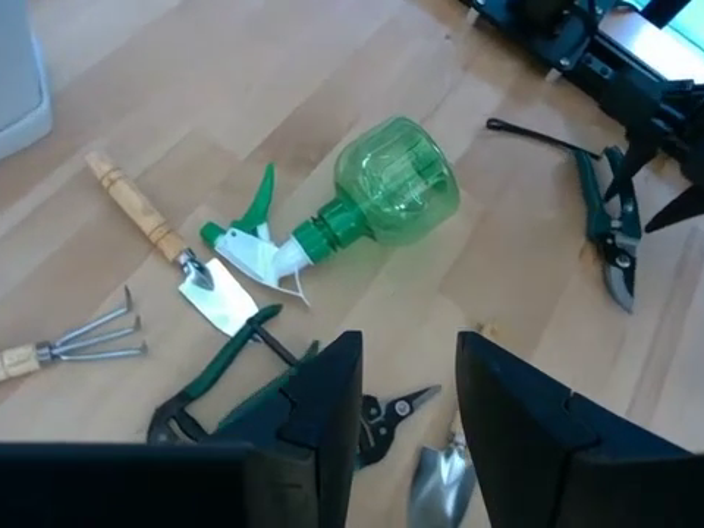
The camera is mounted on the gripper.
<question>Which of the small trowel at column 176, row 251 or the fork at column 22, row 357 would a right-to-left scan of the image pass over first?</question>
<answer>The small trowel.</answer>
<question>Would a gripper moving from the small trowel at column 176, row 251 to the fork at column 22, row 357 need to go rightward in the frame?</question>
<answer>No.</answer>
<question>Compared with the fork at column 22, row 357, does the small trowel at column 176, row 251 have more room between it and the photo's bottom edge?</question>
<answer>Yes.</answer>
